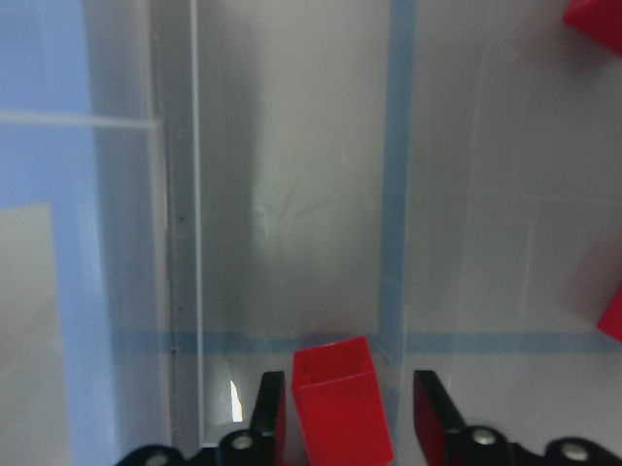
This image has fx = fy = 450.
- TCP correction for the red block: left by 3 millimetres / down by 4 millimetres
